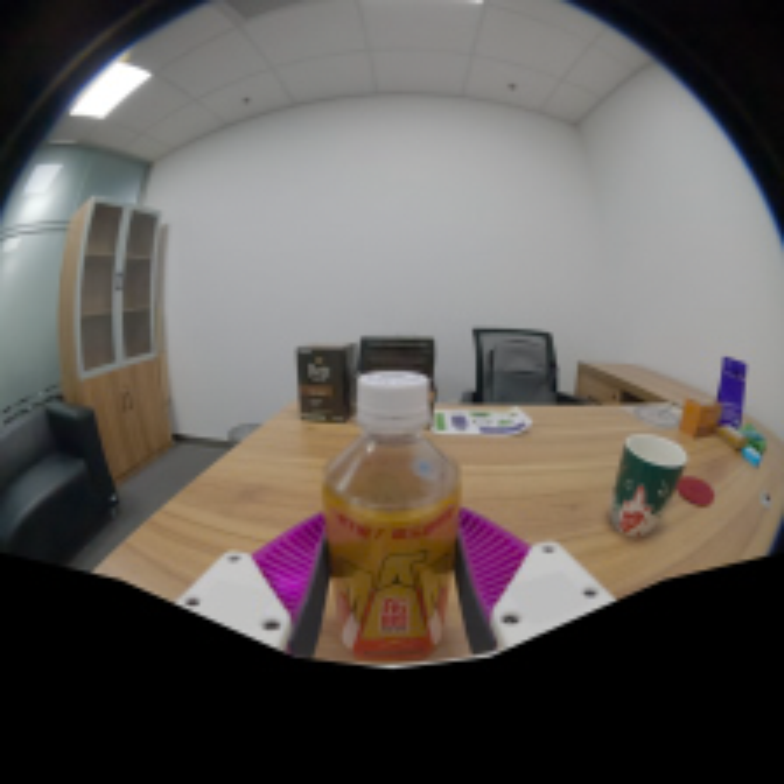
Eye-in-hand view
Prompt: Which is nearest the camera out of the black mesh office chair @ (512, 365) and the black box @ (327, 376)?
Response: The black box.

